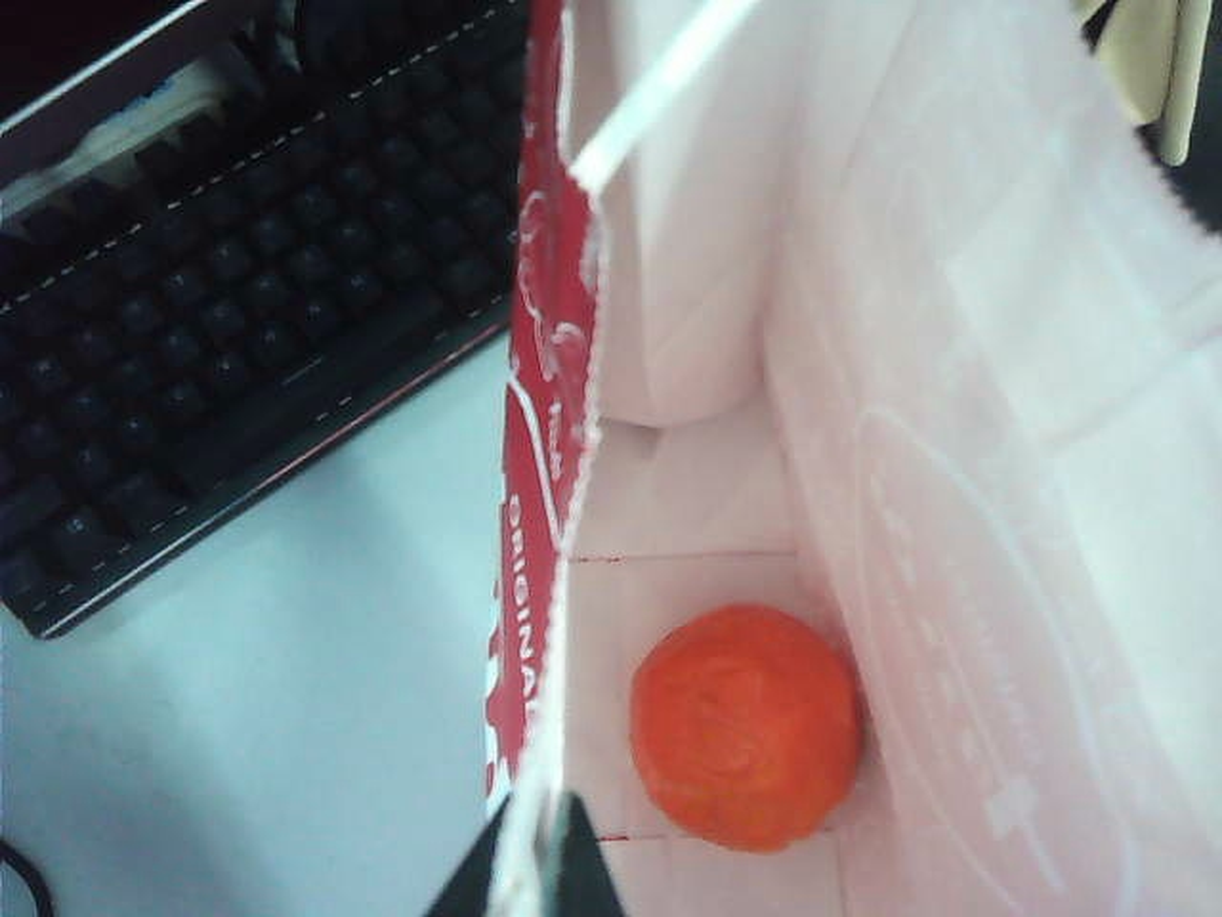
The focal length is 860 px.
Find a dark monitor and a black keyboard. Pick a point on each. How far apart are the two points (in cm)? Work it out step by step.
Dark monitor: pixel (79, 58), depth ≈ 23.2 cm
Black keyboard: pixel (260, 297), depth ≈ 34.1 cm
Offset in the image plane ≈ 4.4 cm
Depth offset = 34.1 − 23.2 = 10.9 cm
Distance = √(offset in the image plane² + depth offset²) = √(4.4² + 10.9²) = 11.8 cm
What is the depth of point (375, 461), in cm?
35.7
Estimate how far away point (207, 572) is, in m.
0.343
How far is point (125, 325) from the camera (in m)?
0.334
